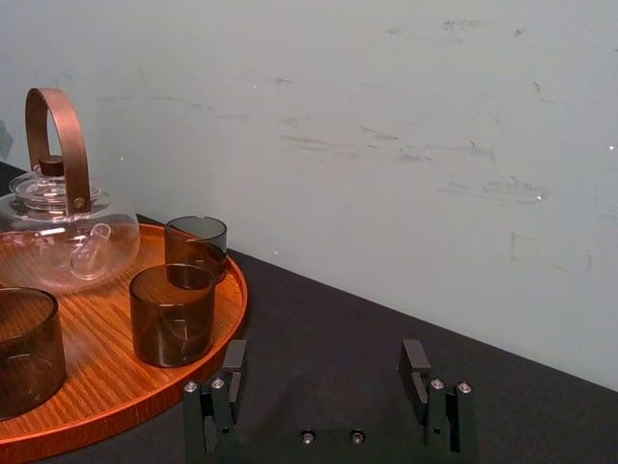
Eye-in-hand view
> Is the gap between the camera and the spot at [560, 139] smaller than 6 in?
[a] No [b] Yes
a
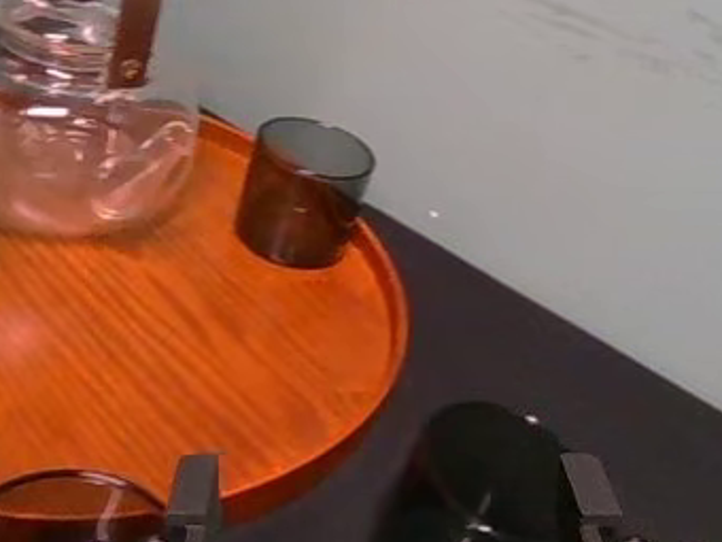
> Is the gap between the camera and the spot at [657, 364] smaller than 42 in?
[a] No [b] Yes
b
